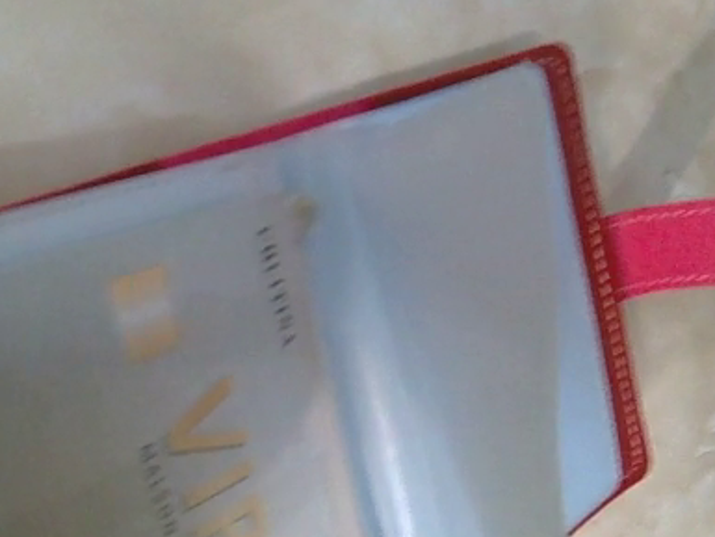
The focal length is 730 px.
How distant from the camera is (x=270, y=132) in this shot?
0.122 meters

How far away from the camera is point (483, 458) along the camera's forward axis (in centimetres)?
14.5

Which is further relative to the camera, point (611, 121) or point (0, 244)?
point (611, 121)

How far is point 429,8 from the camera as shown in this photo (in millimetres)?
149

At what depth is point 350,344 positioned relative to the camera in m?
0.128

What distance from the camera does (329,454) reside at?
12.1 cm

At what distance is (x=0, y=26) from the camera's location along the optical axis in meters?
0.094

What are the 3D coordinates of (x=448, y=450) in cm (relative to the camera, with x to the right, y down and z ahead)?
(1.7, 3.5, 14.0)

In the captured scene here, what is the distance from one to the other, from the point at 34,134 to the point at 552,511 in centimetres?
12.6

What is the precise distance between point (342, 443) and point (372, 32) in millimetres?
74

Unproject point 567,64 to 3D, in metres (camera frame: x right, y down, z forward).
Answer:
(0.045, -0.044, 0.168)

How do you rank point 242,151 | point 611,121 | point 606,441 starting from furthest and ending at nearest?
point 611,121
point 606,441
point 242,151

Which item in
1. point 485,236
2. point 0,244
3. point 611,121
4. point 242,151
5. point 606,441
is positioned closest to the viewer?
point 0,244

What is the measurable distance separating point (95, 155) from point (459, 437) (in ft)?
0.277

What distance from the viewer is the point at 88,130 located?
0.101 metres

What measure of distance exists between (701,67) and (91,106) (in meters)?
0.183

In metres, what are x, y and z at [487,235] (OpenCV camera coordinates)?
(0.025, -0.006, 0.147)

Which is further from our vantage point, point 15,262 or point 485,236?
point 485,236

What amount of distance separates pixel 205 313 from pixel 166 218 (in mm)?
15

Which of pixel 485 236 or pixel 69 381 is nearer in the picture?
pixel 69 381

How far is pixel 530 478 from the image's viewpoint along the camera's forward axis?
15.3 centimetres

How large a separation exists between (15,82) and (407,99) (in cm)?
7.2

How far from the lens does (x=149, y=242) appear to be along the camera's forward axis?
0.325 feet
